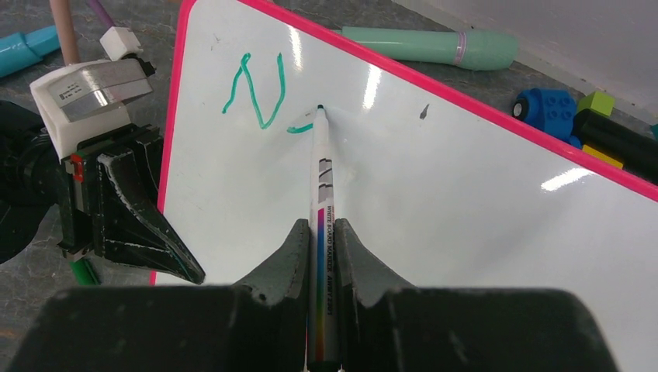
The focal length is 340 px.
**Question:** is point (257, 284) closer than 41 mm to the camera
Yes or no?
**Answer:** no

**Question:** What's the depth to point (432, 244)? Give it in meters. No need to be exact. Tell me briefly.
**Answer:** From the viewpoint of this photo, point (432, 244) is 0.20 m away.

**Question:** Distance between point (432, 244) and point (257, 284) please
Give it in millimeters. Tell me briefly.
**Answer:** Going straight from point (432, 244) to point (257, 284) covers 150 mm.

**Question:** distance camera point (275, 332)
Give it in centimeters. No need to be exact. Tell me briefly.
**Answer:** Point (275, 332) is at a depth of 5 cm.

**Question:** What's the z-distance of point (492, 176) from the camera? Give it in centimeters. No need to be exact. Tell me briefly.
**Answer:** Point (492, 176) sits 18 cm from the camera.

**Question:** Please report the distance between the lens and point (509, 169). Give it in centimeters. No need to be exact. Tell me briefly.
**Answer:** Point (509, 169) has a depth from the camera of 17 cm.

